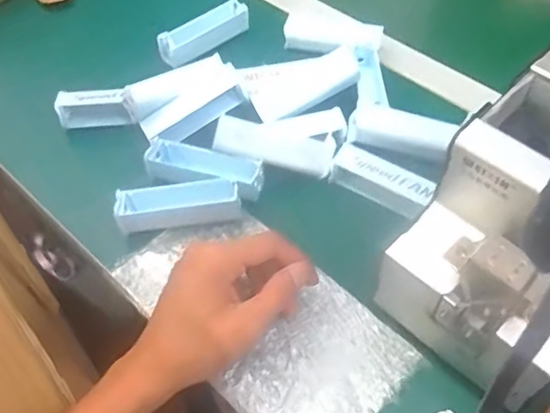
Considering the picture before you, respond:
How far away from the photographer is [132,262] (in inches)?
18.15

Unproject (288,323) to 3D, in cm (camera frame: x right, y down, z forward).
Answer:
(1.0, 8.8, 42.9)

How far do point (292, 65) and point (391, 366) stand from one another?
11.88 inches

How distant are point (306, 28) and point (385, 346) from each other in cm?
34.4

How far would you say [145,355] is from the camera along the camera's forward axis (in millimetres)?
381

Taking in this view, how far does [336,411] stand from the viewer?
1.287ft

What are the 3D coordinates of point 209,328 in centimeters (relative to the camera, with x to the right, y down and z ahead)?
(-4.2, 7.8, 36.6)

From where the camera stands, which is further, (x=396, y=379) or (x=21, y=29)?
(x=21, y=29)

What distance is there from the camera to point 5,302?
0.393m

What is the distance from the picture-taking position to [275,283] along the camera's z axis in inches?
15.52

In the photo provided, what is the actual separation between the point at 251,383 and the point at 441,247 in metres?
0.161

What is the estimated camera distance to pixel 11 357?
40.2 cm

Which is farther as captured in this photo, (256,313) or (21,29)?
(21,29)

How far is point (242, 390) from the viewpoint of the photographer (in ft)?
1.309

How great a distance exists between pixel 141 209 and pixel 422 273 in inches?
9.06

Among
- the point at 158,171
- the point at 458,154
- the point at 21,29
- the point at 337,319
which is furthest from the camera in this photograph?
the point at 21,29

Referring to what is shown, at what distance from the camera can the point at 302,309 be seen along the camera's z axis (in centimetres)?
43.6

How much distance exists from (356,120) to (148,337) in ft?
0.867

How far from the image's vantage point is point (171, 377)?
374 mm

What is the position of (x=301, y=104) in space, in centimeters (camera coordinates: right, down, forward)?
(2.5, -9.5, 53.2)

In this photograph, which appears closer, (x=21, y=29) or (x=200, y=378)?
(x=200, y=378)

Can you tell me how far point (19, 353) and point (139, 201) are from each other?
0.479 feet

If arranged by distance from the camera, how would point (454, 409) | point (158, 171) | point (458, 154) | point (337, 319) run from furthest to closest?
point (158, 171) > point (337, 319) > point (454, 409) > point (458, 154)
